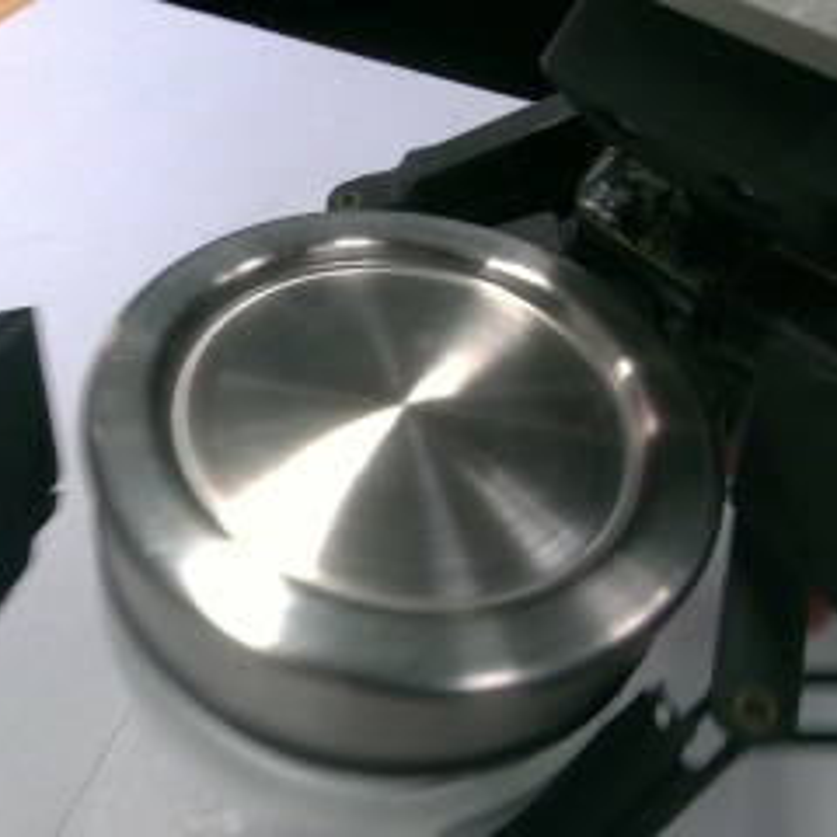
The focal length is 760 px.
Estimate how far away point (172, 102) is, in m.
0.426
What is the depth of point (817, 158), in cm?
8.3
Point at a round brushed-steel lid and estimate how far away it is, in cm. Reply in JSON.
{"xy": [402, 444], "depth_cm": 8.3}
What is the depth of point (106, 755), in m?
0.211
